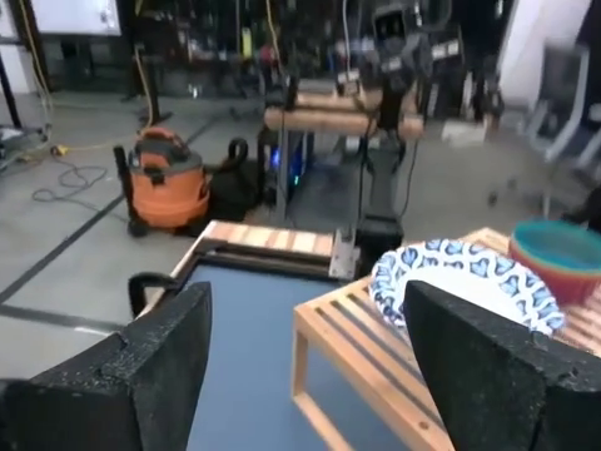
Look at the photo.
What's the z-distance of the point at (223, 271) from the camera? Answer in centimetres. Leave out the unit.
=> 85.6
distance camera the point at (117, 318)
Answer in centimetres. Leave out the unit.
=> 195.1
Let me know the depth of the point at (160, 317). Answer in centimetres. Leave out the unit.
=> 8.0
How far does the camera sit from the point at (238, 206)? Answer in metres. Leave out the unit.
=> 2.923
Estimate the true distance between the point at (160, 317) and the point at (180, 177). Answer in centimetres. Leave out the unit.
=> 259.3
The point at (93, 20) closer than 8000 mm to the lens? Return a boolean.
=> true
